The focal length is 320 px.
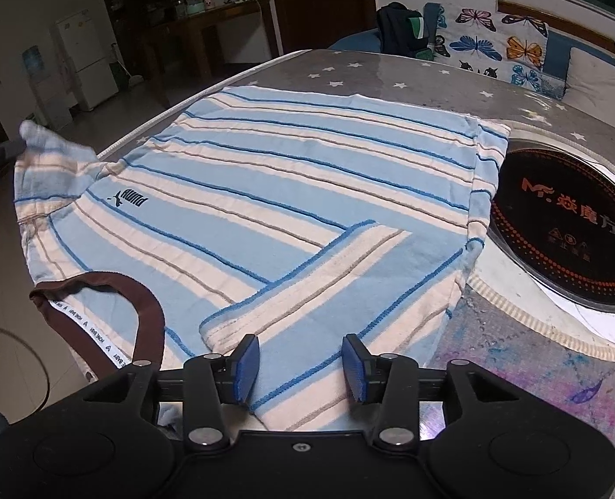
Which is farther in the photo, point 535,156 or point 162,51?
point 162,51

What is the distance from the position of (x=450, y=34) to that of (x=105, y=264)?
1827 millimetres

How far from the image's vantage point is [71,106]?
3.315 meters

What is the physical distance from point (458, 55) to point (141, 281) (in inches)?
68.39

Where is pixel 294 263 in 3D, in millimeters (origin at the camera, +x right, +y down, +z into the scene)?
(-9, 9, 221)

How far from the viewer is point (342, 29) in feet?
7.226

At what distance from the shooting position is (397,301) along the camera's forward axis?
0.613 feet

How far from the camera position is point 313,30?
236.6 cm

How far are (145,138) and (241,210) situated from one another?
292 millimetres

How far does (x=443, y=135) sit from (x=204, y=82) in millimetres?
2219

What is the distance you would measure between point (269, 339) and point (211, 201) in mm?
152

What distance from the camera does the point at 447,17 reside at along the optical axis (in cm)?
130.8

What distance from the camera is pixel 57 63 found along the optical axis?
9.403ft

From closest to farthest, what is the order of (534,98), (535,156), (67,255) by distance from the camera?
1. (67,255)
2. (535,156)
3. (534,98)

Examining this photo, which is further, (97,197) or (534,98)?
(534,98)

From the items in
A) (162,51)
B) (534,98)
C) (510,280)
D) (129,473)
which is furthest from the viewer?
(162,51)

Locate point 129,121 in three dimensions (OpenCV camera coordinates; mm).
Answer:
(-1674, -1230, 2576)

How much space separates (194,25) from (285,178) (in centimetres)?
218.0

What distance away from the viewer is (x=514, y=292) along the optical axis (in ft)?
0.620

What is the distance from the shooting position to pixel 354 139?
1.064ft

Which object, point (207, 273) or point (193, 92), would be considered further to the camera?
point (193, 92)

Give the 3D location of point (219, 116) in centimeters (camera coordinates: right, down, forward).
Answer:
(-12.0, -18.5, 41.1)

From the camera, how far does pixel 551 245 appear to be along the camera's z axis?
0.214m
